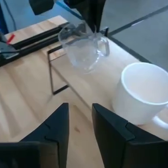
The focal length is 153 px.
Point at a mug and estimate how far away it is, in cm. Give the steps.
Location: (148, 95)
Opposite edges: (146, 122), (163, 69)
Span in the image = √((163 - 146)² + (122 - 69)²) = 56 px
Real span ≈ 9.8 cm
Depth = focal length · real span / span in the image = 153 · 9.8 / 56 = 26.8 cm
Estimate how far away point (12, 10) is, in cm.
266.0
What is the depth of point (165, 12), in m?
2.719
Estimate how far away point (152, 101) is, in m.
0.276
